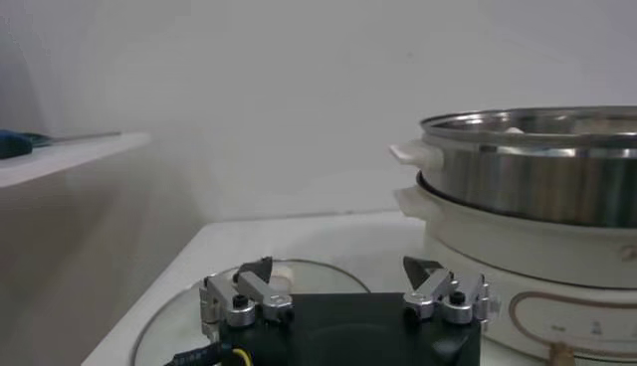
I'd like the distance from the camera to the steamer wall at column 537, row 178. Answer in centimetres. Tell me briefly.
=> In camera coordinates, the steamer wall at column 537, row 178 has a depth of 26 centimetres.
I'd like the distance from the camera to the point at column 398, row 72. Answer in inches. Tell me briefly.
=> The range from the camera to the point at column 398, row 72 is 25 inches.
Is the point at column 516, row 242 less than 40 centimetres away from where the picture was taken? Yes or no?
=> yes
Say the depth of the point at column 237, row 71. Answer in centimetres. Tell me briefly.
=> The range from the camera to the point at column 237, row 71 is 64 centimetres.
